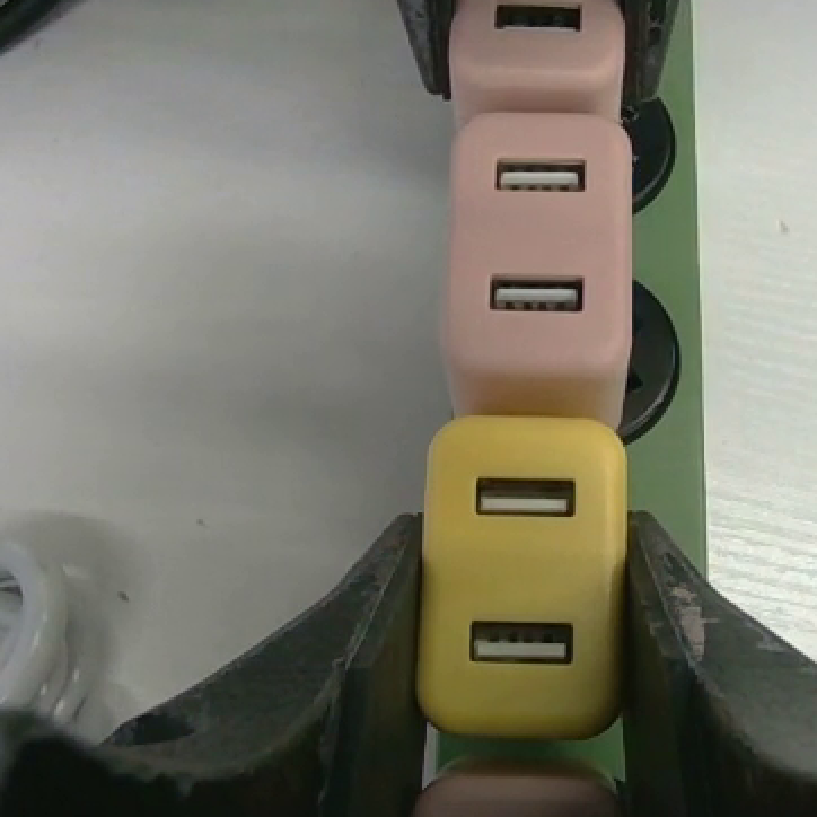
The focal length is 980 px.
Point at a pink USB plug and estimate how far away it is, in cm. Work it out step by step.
Position in the image: (540, 165)
Edge pixels: (448, 263), (631, 273)
Size in the image = √((631 - 448)² + (273 - 263)²) = 183 px
True size ≈ 2.5 cm
Distance = focal length · true size / size in the image = 980 · 2.5 / 183 = 13.4 cm
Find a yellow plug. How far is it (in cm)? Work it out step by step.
Position in the image: (526, 493)
Edge pixels: (517, 735), (529, 417)
Size in the image = √((529 - 517)² + (735 - 417)²) = 318 px
True size ≈ 3.9 cm
Distance = focal length · true size / size in the image = 980 · 3.9 / 318 = 12.0 cm
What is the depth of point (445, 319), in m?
0.130
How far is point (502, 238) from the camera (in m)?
0.133
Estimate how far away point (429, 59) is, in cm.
14.9
